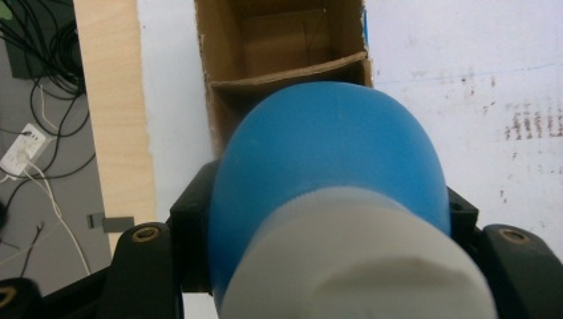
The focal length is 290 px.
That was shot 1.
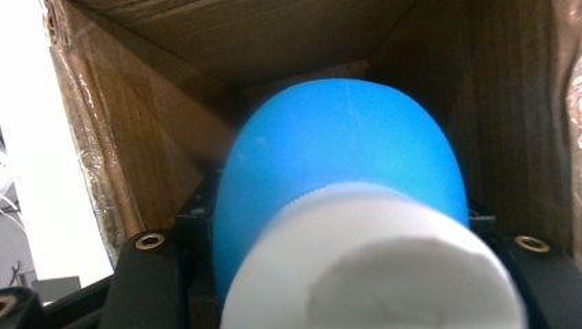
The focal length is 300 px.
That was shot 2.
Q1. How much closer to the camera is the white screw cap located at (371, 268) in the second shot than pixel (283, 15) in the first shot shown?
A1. 27.1 centimetres

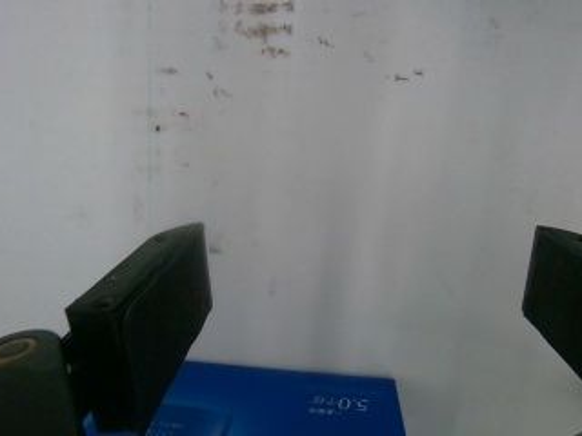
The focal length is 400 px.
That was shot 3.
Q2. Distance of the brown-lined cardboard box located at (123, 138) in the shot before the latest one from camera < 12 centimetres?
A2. Yes

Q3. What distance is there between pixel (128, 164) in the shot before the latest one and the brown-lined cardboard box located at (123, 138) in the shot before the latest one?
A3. 0.6 centimetres

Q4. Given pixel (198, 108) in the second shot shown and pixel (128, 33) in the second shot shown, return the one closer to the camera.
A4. Pixel (128, 33) in the second shot shown

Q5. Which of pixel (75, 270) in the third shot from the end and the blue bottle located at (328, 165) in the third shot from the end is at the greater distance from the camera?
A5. Pixel (75, 270) in the third shot from the end

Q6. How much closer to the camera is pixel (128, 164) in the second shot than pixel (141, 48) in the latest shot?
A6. 15.0 centimetres

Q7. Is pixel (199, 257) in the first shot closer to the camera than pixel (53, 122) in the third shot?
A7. Yes

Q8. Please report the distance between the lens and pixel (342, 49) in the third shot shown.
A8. 20.9 centimetres

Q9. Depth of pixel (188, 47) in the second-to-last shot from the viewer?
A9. 9.5 centimetres

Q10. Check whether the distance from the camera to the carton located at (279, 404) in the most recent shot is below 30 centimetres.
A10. Yes

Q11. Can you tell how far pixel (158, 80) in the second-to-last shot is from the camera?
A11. 9.1 centimetres

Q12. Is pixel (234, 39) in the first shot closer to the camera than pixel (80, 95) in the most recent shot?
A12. No

